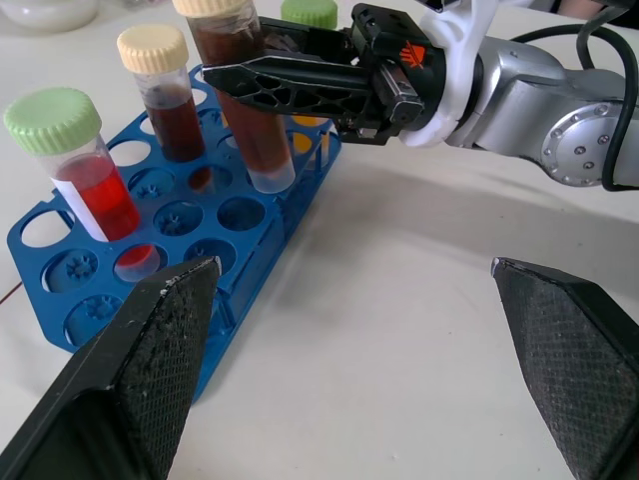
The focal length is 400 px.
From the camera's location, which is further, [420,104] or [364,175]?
[364,175]

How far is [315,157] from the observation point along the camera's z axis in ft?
0.947

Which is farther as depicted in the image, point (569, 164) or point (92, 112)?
point (569, 164)

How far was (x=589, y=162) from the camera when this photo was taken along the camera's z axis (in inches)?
8.39

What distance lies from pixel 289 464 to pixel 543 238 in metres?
0.228

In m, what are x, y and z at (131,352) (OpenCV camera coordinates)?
(-0.029, 0.017, 0.061)

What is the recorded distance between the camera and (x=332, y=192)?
30.4 cm

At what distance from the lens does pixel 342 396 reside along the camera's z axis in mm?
212

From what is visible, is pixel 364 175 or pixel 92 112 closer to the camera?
pixel 92 112

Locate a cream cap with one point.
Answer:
(208, 6)

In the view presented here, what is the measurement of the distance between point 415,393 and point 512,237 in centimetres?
14.0

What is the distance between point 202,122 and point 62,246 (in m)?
0.125

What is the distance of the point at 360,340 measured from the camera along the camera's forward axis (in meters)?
0.231

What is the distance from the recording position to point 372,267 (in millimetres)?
263

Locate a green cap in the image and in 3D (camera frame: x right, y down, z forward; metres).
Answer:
[54,120], at (-0.112, -0.051, 0.166)

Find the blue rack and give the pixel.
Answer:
[160,225]

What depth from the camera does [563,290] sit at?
0.073 meters

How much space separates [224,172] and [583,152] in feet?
0.681

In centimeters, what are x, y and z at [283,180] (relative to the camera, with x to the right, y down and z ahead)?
(-2.2, -3.7, 23.9)

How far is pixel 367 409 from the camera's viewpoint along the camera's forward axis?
8.19 inches
